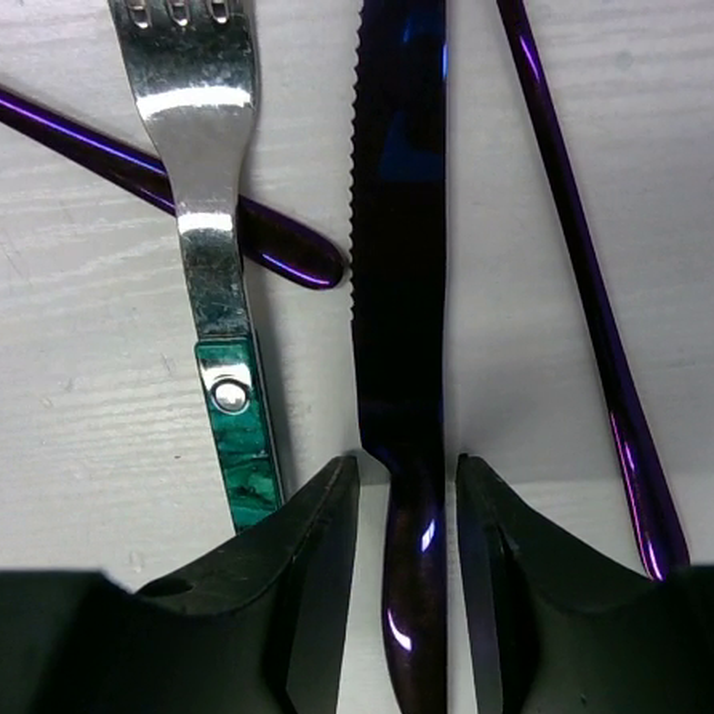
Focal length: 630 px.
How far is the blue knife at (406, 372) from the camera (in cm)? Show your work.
Real size: about 1.8 cm
Endpoints: (356, 373), (441, 372)
Size in pixels = sqrt((441 - 356)^2 + (373 - 372)^2) = 85 px
Distance from the camera = focal length * real size / size in pixels = 630 * 1.8 / 85 = 13.3 cm
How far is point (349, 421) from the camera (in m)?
0.14
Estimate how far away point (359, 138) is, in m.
0.12
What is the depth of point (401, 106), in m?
0.11
